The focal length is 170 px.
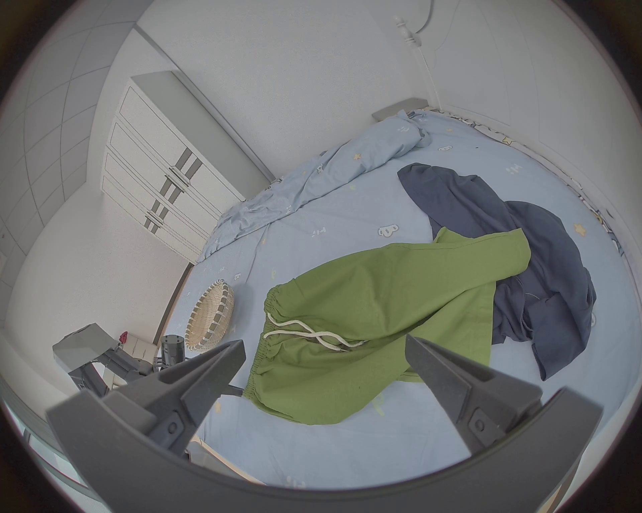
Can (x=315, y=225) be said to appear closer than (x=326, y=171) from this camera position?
Yes

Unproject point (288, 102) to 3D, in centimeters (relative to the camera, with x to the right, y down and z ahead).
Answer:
(-26.9, -131.2, 114.8)

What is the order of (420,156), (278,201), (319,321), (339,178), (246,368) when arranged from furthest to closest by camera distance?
(278,201) > (339,178) > (420,156) > (246,368) > (319,321)

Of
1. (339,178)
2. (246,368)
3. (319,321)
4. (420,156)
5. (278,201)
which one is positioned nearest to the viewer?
(319,321)

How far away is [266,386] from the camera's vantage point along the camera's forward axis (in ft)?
0.922

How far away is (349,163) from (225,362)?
0.728 m

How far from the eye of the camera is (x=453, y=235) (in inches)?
11.45

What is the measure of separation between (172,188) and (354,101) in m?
1.774

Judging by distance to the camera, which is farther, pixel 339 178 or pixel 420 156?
pixel 339 178

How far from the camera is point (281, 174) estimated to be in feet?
5.519

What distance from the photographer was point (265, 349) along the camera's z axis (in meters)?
0.360

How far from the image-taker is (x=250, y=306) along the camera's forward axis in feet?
1.704

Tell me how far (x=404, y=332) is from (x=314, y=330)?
16.5 cm

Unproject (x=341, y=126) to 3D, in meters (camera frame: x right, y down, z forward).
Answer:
(0.181, -1.143, 1.290)

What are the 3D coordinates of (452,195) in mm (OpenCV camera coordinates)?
(311, -146, 335)

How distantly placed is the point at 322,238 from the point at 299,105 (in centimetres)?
140.1

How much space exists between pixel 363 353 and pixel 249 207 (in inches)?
38.12

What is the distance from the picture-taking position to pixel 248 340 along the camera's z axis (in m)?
0.434

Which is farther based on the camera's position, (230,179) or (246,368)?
(230,179)

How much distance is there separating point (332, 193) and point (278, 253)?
315mm

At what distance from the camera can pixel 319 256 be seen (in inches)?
19.03

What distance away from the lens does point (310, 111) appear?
120.6 centimetres

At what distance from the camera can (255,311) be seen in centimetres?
49.2
